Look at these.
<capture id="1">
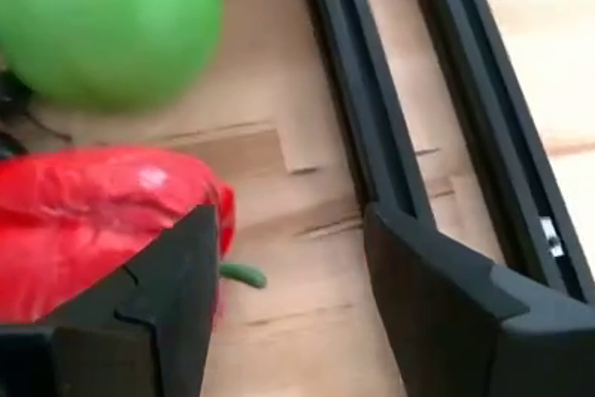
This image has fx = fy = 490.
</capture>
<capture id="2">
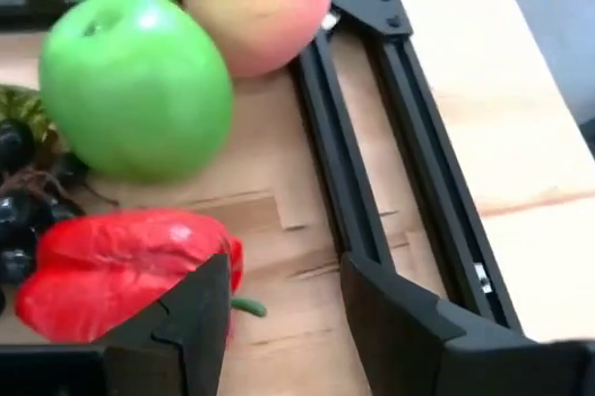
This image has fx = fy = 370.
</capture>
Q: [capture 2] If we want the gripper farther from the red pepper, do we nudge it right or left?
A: right
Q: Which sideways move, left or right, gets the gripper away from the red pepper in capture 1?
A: right
